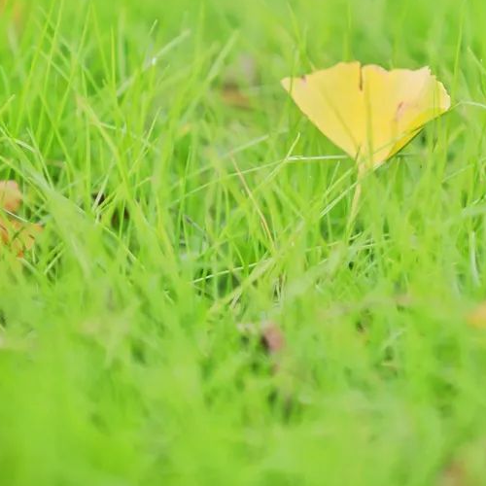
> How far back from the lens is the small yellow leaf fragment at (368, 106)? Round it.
roughly 51 cm
